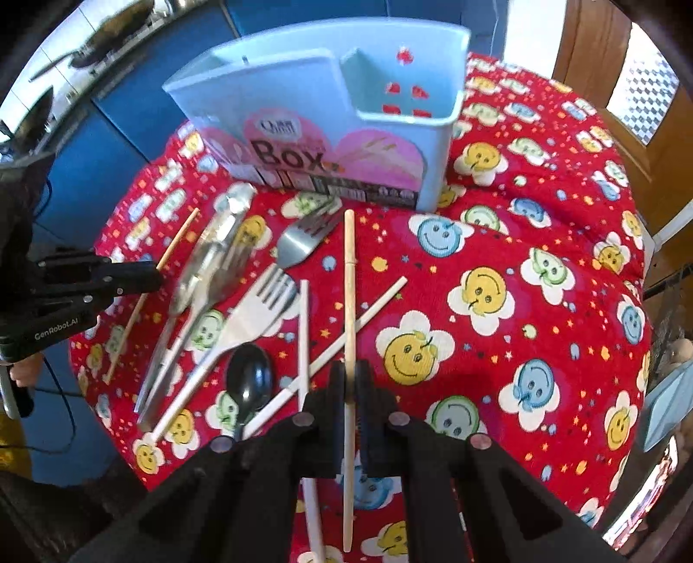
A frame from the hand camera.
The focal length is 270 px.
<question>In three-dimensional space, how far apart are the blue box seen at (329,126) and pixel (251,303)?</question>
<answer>11.1 cm.</answer>
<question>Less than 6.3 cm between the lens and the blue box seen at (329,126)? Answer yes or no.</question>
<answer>No.</answer>
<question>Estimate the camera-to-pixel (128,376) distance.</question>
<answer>16.6 cm.</answer>
